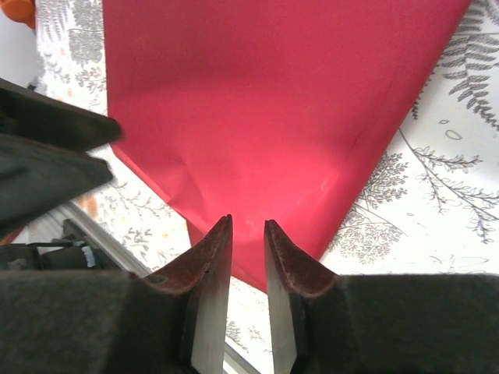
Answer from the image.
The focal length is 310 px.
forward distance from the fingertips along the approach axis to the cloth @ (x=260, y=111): 9.6 centimetres
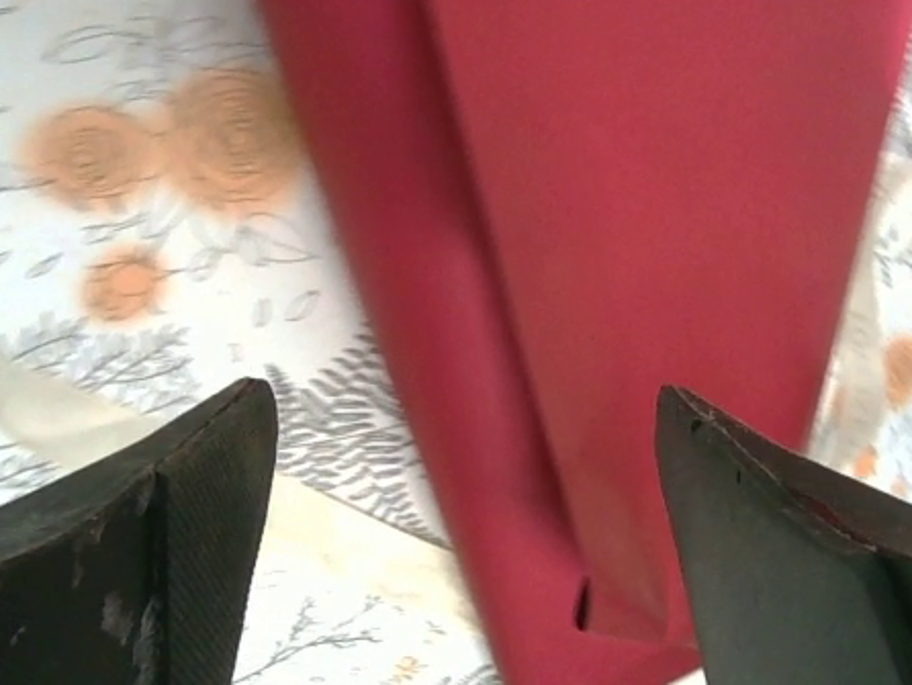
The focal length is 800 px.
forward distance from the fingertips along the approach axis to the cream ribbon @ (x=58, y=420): 3.9 centimetres
